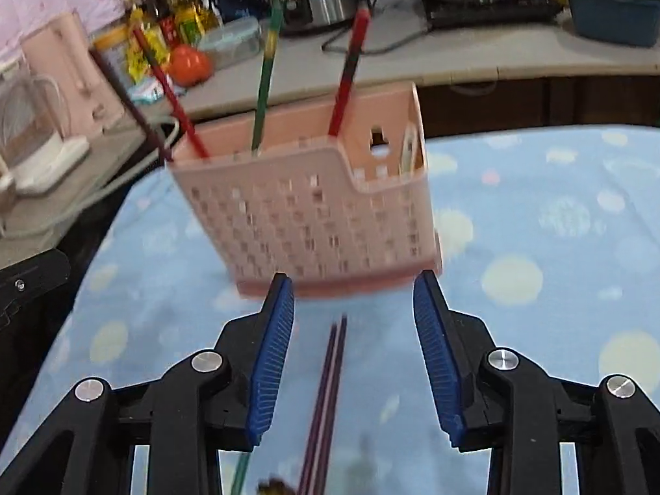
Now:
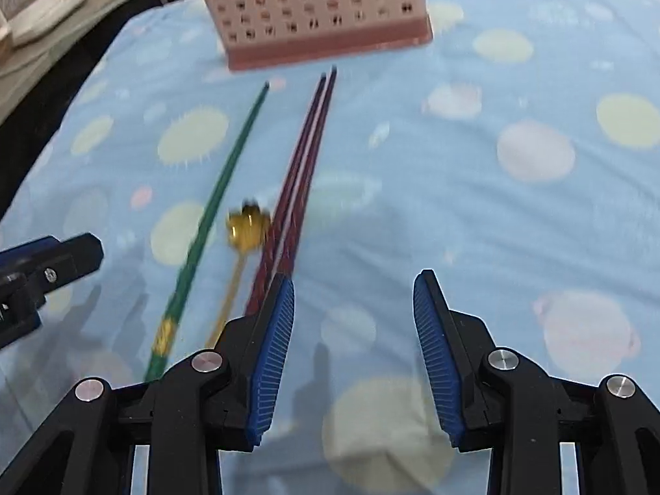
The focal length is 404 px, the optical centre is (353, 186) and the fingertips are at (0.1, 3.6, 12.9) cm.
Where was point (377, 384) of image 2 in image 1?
out of view
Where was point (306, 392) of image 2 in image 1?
out of view
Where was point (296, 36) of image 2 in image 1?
[304, 278]
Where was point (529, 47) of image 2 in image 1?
[539, 279]
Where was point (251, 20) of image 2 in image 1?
[256, 259]
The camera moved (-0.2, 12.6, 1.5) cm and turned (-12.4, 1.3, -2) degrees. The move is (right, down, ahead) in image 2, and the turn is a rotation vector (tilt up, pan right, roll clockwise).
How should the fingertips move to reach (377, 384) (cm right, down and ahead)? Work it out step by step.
Same point in image 1: out of view, so can't triangulate
Estimated depth: about 15.2 cm
Right of the camera: about 1.0 cm
Down from the camera: about 8.2 cm
Offset = (right, down, depth) - fingertips = (1.0, 8.2, 15.2) - (0.1, 3.6, 12.9) = (0.9, 4.6, 2.3) cm
Is that point where the fingertips would close? no
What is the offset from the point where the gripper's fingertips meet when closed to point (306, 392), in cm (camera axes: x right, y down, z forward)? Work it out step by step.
Same point in image 1: out of view, so can't triangulate
Estimated depth: about 15.5 cm
Right of the camera: about -2.0 cm
Down from the camera: about 8.8 cm
Offset = (right, down, depth) - fingertips = (-2.0, 8.8, 15.5) - (0.1, 3.6, 12.9) = (-2.1, 5.2, 2.6) cm
Is that point where the fingertips would close? no
